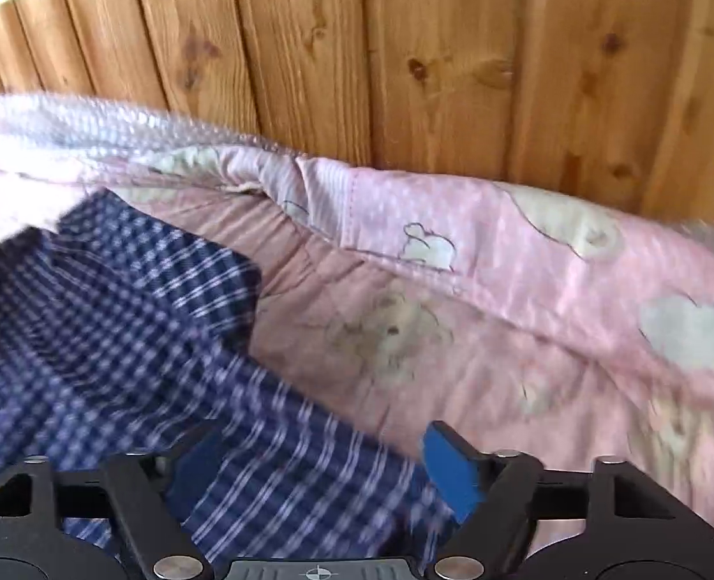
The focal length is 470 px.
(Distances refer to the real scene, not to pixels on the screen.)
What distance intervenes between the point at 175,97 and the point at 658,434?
1.269 feet

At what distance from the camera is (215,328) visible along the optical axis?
22.0cm

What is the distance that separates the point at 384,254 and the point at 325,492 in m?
0.134

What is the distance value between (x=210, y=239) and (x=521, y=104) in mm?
198

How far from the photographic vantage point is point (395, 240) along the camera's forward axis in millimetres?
255

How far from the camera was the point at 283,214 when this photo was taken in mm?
284

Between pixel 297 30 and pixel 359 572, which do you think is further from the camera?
pixel 297 30

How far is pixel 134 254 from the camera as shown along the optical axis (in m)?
0.260

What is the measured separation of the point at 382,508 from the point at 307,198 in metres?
0.179

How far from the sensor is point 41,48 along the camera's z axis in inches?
13.10

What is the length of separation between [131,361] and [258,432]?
3.21 inches

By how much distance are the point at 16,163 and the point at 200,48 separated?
254 millimetres

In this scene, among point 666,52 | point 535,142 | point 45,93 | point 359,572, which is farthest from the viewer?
point 45,93

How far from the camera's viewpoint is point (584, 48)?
0.207 metres

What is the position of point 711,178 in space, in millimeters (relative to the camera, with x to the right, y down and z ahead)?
(212, -71, 219)

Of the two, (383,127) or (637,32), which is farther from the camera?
(383,127)

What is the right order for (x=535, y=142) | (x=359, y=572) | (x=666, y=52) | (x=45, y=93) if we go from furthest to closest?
(x=45, y=93), (x=535, y=142), (x=666, y=52), (x=359, y=572)

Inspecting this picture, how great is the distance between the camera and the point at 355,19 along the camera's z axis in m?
0.245

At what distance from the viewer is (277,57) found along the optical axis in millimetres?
280

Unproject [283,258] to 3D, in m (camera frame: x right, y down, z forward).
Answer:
(-0.042, -0.018, 0.267)

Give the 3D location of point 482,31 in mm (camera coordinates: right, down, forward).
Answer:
(70, -141, 224)

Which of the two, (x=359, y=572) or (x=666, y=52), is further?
(x=666, y=52)

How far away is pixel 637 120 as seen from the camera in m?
0.220
